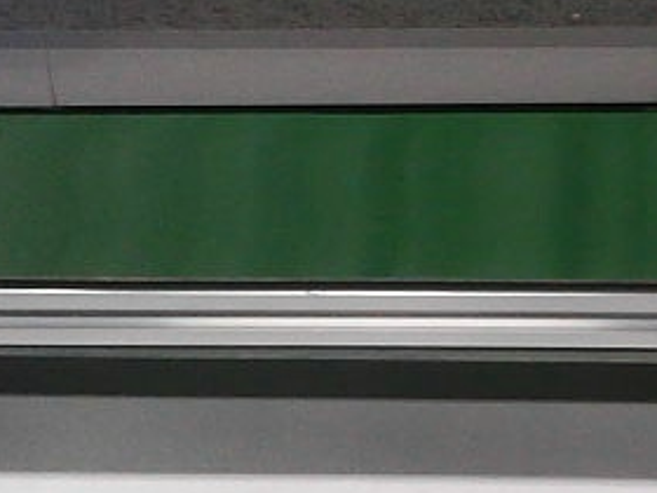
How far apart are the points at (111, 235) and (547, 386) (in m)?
0.16
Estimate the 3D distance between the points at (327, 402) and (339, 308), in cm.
6.4
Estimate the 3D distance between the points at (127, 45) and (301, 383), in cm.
34.3
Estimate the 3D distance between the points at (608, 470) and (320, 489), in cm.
9.4
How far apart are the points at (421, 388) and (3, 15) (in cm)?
39.8
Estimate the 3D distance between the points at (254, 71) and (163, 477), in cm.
35.9
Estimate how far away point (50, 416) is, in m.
0.41
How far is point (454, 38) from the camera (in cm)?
68.4
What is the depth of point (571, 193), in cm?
41.6
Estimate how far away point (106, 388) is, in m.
0.43
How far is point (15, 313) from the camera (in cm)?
37.2
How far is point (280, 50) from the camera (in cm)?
68.8
